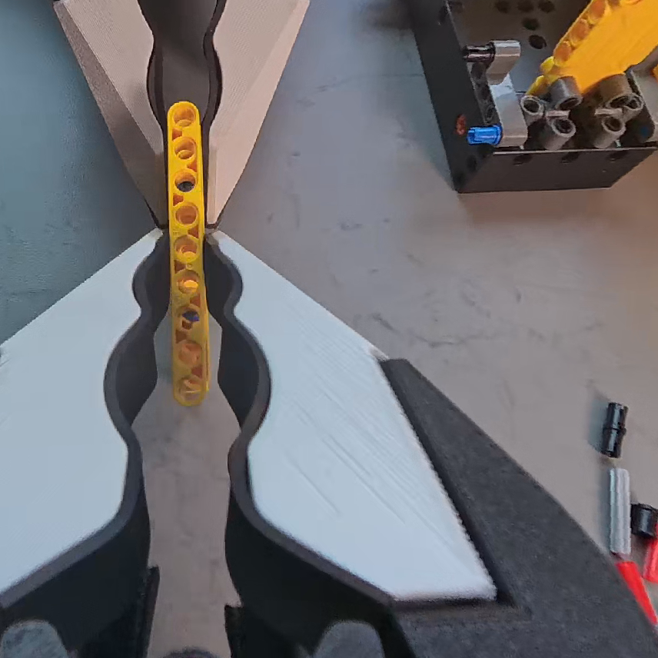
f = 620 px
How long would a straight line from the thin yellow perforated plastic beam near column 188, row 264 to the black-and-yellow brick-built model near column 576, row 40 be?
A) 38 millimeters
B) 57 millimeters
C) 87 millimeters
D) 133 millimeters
D
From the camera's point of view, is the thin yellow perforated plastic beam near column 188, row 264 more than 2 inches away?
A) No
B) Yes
B
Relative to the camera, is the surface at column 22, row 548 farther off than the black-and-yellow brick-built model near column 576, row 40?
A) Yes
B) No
B
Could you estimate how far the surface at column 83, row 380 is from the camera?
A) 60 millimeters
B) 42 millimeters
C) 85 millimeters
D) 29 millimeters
C
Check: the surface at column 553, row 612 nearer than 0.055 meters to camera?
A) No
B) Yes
A
